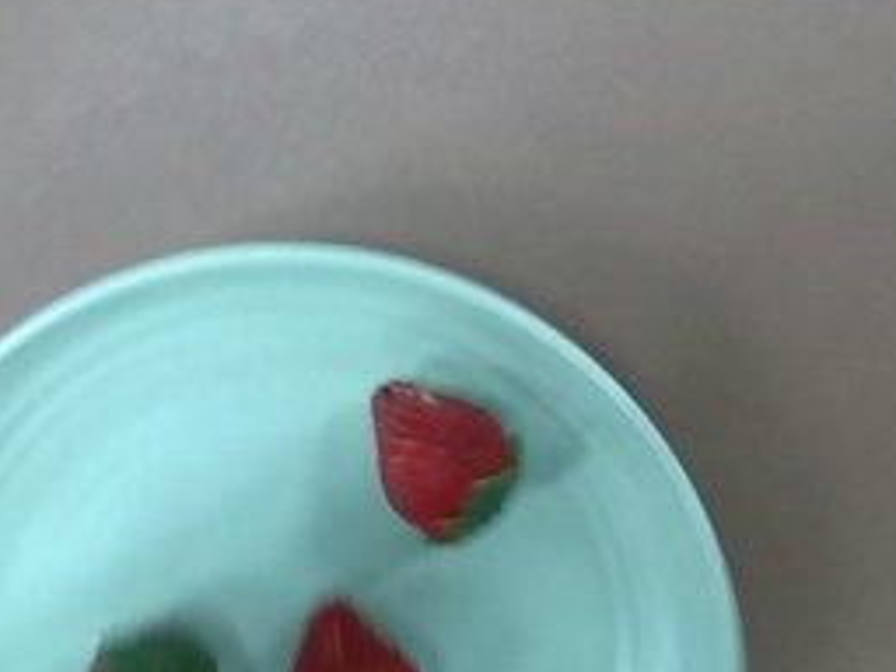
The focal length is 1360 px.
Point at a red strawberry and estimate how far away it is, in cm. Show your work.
Pixel: (446, 449)
Edges: (374, 432), (506, 498)
Span in the image = √((506 − 374)² + (498 − 432)²) = 148 px
Physical span ≈ 3.2 cm
Depth = focal length × physical span / span in the image = 1360 × 3.2 / 148 = 29.4 cm
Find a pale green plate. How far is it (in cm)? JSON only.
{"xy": [148, 456], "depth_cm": 31.1}
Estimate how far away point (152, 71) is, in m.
0.309
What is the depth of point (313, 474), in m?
0.311
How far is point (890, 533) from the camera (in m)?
0.319
